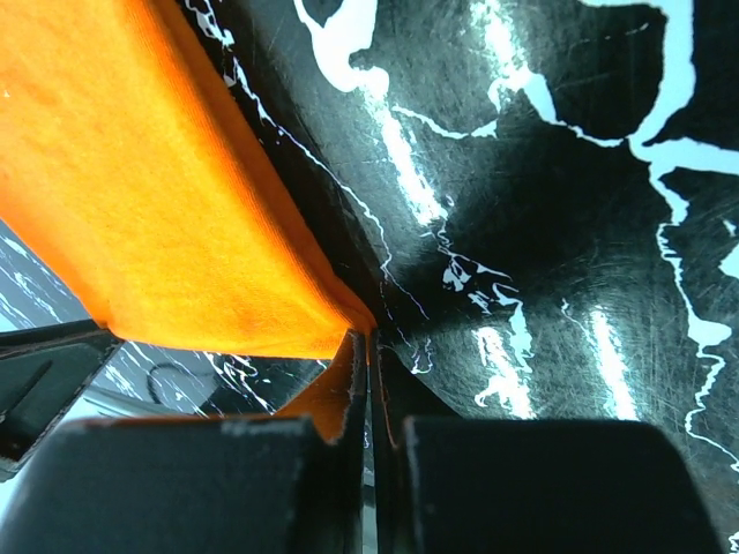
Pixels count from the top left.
deeper object, pixel [318, 386] vs pixel [591, 55]: pixel [318, 386]
pixel [135, 143] distance from viewpoint: 5 inches
distance from camera to pixel [200, 129]: 4 inches
camera-to-pixel [134, 104] distance: 5 inches
nearer item, pixel [17, 107] vs pixel [129, 252]: pixel [17, 107]
pixel [135, 143] to pixel [318, 386] dist: 4 inches
